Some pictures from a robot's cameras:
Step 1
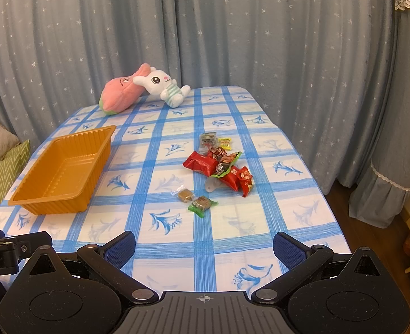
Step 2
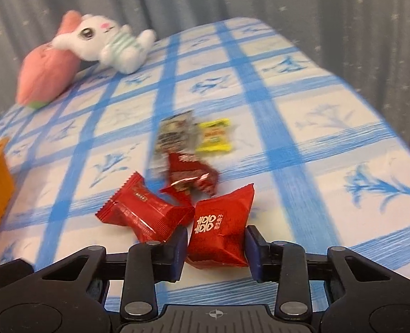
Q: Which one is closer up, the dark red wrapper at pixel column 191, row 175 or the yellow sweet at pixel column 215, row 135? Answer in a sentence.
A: For the dark red wrapper at pixel column 191, row 175 versus the yellow sweet at pixel column 215, row 135, closer to the camera is the dark red wrapper.
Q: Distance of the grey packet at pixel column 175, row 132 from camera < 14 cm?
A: No
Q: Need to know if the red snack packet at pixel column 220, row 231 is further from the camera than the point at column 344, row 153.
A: No
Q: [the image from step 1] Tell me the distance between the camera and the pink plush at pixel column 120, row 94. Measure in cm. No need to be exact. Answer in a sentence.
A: Looking through the camera, the pink plush at pixel column 120, row 94 is about 69 cm away.
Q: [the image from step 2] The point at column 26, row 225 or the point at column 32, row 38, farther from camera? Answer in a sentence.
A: Of the point at column 26, row 225 and the point at column 32, row 38, the one sitting further away is the point at column 32, row 38.
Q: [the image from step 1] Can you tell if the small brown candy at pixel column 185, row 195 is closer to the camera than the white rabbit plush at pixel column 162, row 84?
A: Yes
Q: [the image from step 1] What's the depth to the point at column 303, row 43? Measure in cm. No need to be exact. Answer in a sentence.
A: The point at column 303, row 43 has a depth from the camera of 87 cm.
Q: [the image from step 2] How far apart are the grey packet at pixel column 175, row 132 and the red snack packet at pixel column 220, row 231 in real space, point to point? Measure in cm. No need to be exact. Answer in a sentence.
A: distance from the grey packet at pixel column 175, row 132 to the red snack packet at pixel column 220, row 231 is roughly 15 cm
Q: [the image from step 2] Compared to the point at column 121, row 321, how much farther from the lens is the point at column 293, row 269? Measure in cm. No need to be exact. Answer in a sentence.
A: The additional distance from the camera to the point at column 293, row 269, beyond the point at column 121, row 321, is 2 cm.
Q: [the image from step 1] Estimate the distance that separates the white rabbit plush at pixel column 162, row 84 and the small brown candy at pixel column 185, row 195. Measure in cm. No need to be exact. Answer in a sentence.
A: Going straight from the white rabbit plush at pixel column 162, row 84 to the small brown candy at pixel column 185, row 195 covers 47 cm.
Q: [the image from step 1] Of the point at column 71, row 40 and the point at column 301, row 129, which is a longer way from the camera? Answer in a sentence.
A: Of the two, the point at column 71, row 40 and the point at column 301, row 129, the farther is the point at column 301, row 129.
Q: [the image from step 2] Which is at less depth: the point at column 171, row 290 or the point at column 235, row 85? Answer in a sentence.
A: Of the point at column 171, row 290 and the point at column 235, row 85, the camera is closer to the point at column 171, row 290.
